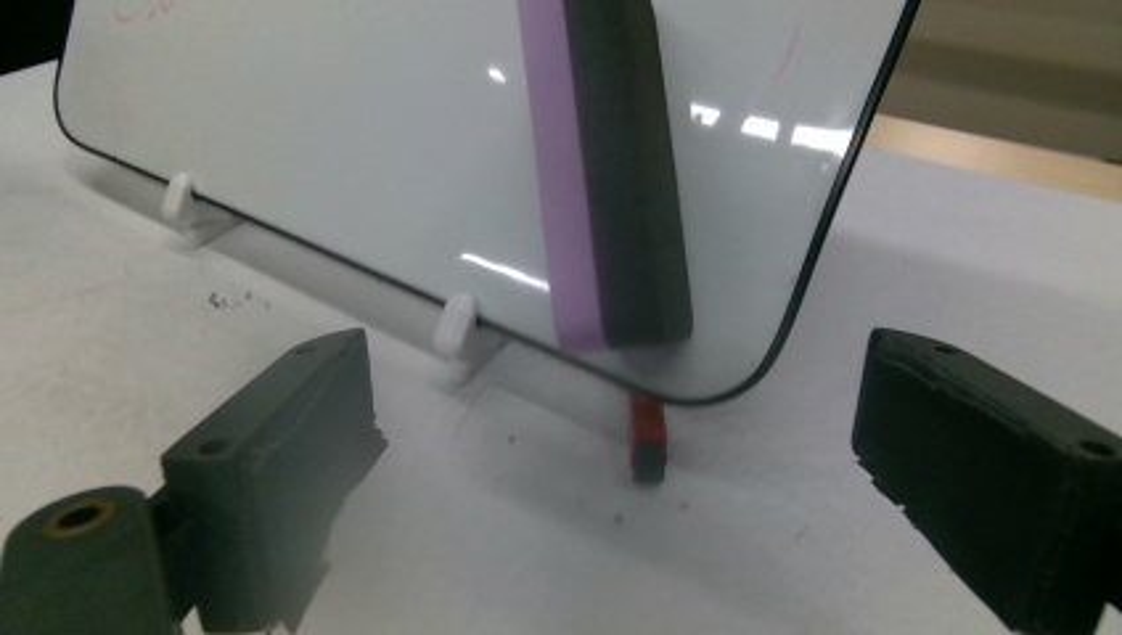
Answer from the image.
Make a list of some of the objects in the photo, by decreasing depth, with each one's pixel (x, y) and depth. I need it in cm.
1. white plastic hook: [197, 223]; 27.9 cm
2. small whiteboard: [392, 138]; 22.1 cm
3. white plastic hook: [467, 347]; 20.9 cm
4. purple black whiteboard eraser: [609, 197]; 14.4 cm

